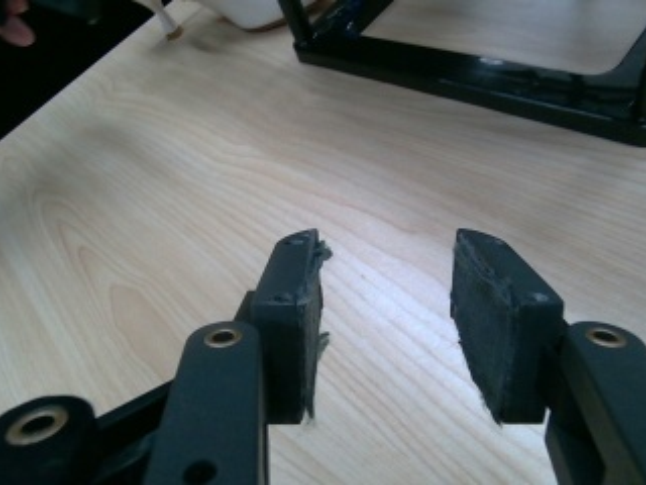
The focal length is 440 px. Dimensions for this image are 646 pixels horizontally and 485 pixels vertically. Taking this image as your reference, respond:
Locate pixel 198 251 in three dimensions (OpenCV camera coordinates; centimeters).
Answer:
(-7.6, 0.6, 27.6)

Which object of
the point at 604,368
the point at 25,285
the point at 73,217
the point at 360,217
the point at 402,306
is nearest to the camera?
the point at 604,368

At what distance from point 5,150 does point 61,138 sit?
8.2 cm

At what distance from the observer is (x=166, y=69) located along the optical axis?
437 millimetres

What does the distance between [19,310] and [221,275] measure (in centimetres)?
16.1

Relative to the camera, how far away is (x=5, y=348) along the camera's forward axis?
29.5 cm

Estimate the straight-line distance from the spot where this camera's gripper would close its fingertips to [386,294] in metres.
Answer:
0.101

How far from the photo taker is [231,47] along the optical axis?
1.360 ft

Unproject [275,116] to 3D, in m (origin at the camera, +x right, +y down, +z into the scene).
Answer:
(-0.034, -0.093, 0.325)

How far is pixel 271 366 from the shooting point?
77 mm

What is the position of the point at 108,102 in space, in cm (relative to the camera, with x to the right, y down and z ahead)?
(-21.0, -13.8, 44.4)

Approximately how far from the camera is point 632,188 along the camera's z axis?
19.0 centimetres

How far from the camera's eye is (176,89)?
406 millimetres

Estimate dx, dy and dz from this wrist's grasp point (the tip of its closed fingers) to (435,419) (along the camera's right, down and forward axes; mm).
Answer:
(28, 63, 59)

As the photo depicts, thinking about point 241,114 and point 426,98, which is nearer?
point 426,98

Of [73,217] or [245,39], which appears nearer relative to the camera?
[73,217]

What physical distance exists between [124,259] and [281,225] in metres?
0.116

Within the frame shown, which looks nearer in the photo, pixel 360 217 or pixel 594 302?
pixel 594 302

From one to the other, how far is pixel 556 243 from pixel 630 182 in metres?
0.046

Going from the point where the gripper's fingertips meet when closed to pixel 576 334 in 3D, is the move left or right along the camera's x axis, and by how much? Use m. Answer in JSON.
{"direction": "right", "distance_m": 0.024}

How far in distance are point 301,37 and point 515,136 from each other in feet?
0.623

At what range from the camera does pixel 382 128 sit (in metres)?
0.275

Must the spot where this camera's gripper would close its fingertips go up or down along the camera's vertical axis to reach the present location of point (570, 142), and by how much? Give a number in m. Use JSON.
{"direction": "up", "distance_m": 0.058}

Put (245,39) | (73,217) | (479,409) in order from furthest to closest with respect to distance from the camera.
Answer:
(245,39) → (73,217) → (479,409)

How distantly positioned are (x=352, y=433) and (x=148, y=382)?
11.7 cm

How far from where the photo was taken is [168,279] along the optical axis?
27.2cm

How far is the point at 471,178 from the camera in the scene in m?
0.228
